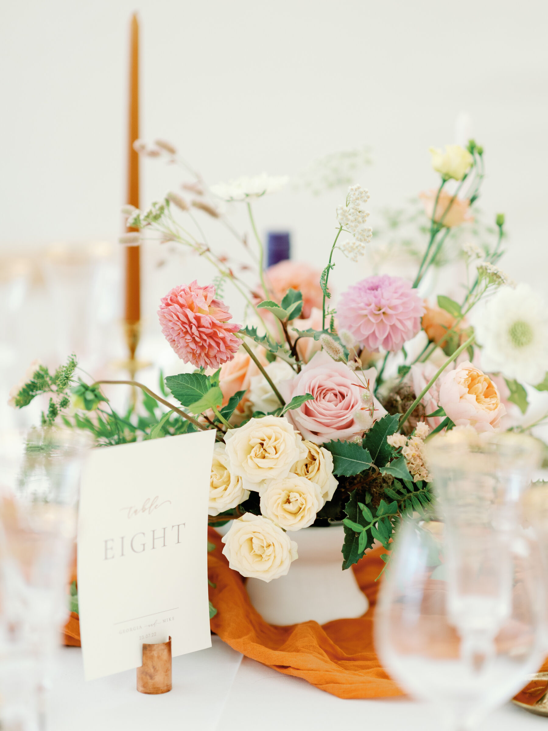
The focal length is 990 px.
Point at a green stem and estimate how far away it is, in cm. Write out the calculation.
Pixel: (158, 398)
Edges: (96, 381), (206, 426)
Apparent span = √((206 − 96)² + (426 − 381)²) = 119 px
Actual span ≈ 8.8 cm
Distance = focal length × actual span / apparent span = 990 × 8.8 / 119 = 73.2 cm
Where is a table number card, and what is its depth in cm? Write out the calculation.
Pixel: (144, 550)
Edges: (126, 669), (159, 439)
Apparent span = √((159 − 126)² + (669 − 439)²) = 232 px
Actual span ≈ 16.1 cm
Distance = focal length × actual span / apparent span = 990 × 16.1 / 232 = 68.7 cm
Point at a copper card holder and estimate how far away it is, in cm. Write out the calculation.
Pixel: (155, 669)
Edges: (150, 694), (160, 642)
Apparent span = √((160 − 150)² + (694 − 642)²) = 53 px
Actual span ≈ 3.7 cm
Distance = focal length × actual span / apparent span = 990 × 3.7 / 53 = 69.1 cm
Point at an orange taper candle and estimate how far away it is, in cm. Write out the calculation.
Pixel: (131, 200)
Edges: (131, 358), (134, 13)
Apparent span = √((134 − 131)² + (358 − 13)²) = 345 px
Actual span ≈ 34.5 cm
Distance = focal length × actual span / apparent span = 990 × 34.5 / 345 = 99.0 cm
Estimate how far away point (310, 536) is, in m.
0.772
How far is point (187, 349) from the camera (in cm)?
69.8
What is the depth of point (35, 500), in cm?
59.3
